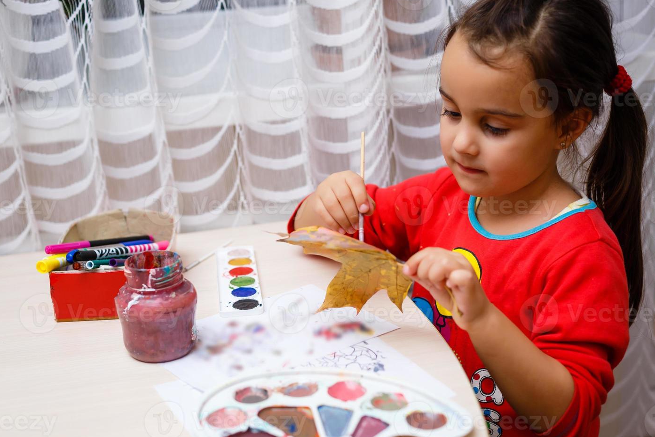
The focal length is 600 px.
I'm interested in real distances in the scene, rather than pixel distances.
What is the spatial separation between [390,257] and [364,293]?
2.3 inches

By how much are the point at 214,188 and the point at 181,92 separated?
18cm

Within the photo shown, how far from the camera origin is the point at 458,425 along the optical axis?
494 millimetres

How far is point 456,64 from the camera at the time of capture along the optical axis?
69cm

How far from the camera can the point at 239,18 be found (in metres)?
1.00

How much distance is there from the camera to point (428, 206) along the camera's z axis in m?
0.91

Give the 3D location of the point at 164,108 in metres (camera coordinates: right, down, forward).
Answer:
(-0.28, -0.19, 1.01)

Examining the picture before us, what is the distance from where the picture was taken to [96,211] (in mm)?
1037

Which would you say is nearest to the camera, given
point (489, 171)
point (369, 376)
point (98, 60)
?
point (369, 376)

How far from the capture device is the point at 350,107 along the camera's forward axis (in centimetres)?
108

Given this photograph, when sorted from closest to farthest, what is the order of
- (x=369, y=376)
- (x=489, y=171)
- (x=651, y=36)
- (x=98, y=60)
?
(x=369, y=376)
(x=489, y=171)
(x=98, y=60)
(x=651, y=36)

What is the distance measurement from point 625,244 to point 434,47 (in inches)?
19.2

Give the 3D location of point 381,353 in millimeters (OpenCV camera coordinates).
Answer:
(56, 139, 616)

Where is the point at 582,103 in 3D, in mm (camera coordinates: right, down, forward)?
(303, -136, 714)

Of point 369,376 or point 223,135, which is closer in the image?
point 369,376

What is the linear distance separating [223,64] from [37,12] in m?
0.29

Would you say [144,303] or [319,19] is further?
[319,19]

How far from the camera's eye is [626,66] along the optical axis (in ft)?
3.87

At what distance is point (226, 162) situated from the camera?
3.53 feet

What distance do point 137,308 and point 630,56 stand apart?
1.04 meters

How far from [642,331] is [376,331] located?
2.91 ft

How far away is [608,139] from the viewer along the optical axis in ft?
2.65
